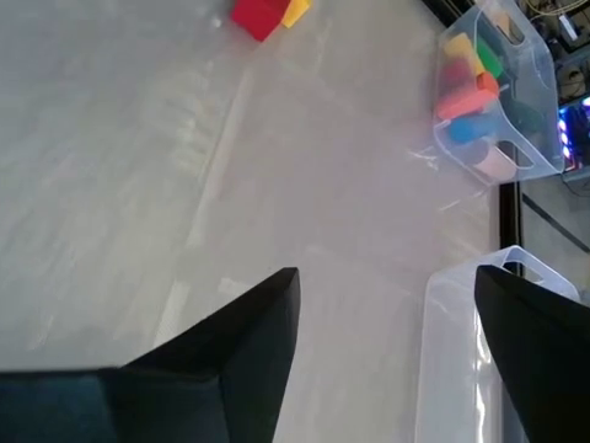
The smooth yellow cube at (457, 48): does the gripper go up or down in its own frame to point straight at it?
up
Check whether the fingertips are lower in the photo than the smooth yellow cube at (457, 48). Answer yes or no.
yes
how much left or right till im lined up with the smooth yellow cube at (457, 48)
right by 4.4 inches
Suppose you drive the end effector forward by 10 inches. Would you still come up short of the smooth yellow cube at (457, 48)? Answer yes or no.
yes
